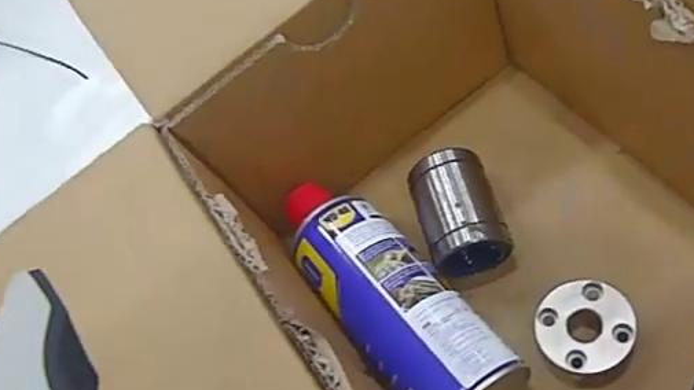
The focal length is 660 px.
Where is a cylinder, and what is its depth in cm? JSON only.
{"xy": [461, 214], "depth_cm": 40.8}
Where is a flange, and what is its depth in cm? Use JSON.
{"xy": [584, 333], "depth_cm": 39.8}
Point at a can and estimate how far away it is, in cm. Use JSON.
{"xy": [399, 315], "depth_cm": 36.8}
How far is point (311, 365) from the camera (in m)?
0.27
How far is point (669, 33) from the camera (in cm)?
30.5
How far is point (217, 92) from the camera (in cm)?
36.8
